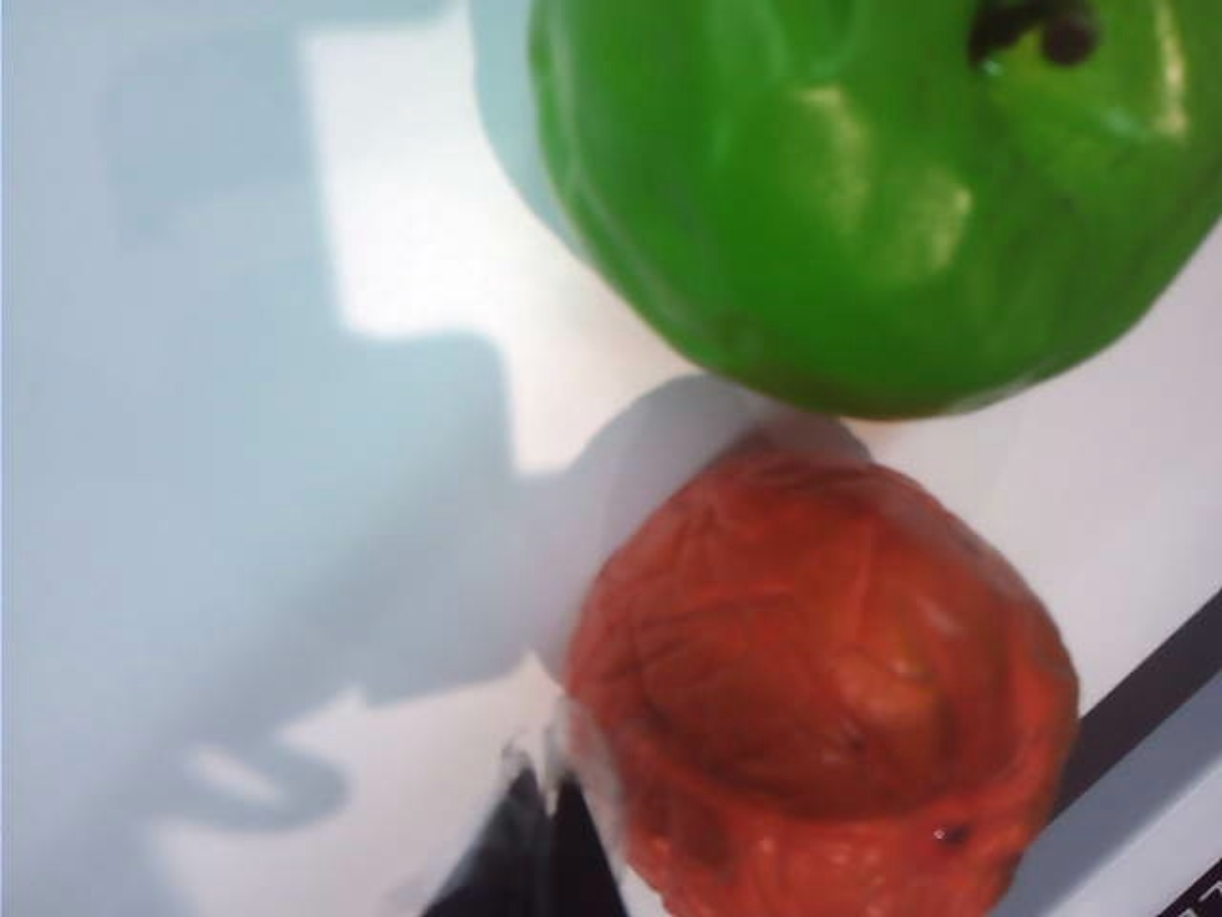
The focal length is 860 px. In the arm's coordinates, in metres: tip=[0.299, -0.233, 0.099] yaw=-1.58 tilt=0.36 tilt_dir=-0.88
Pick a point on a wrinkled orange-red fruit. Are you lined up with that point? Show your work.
Wrinkled orange-red fruit: pixel (825, 686)
Where the gripper would land: (479, 581)
Offset right in the image ≈ 0.036 m
Offset up in the image ≈ 0.008 m, ignoring height (the point only appears below the landing spot because of the viewpoint)
Image right, in the arm's axes = (cos(yaw), sin(yaw)) = (cos(-1.58), sin(-1.58)) = (-0.009, -1.000)
Image up, in the arm's axes = (-sin(yaw), cos(yaw)) = (1.000, -0.009)
Move = offset right * image right + offset up * image up = 0.036 * (-0.009, -1.000) + 0.008 * (1.000, -0.009) = (0.008, -0.036) m
New position = tip + move = (0.299, -0.233) + (0.008, -0.036) = (0.307, -0.269) m
Distance to move = sqrt(0.008^2 + (-0.036)^2) = 0.037 m
Lined up (within 0.02 m)? 0.037 >= 0.02, so no
